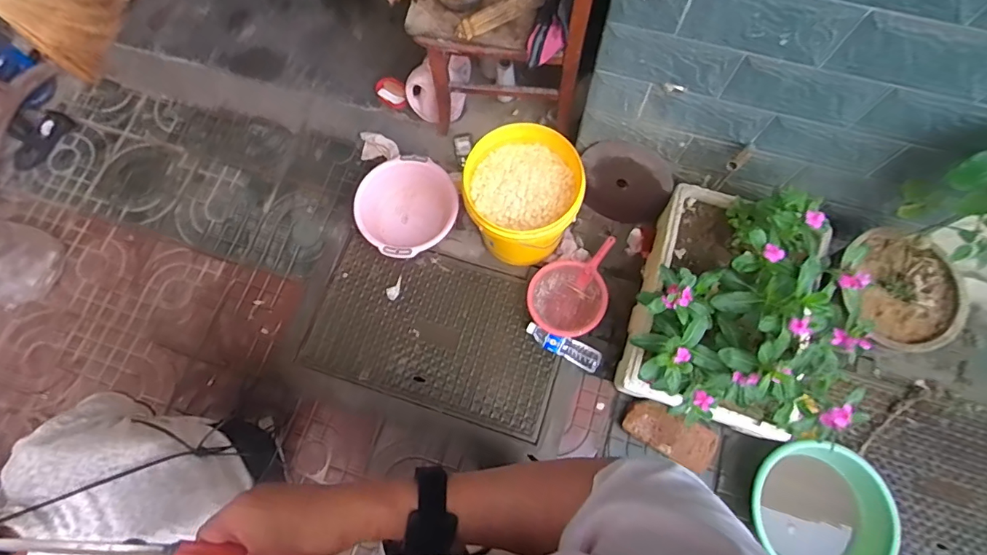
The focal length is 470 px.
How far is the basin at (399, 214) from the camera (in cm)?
148.4
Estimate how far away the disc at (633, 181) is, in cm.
135.0
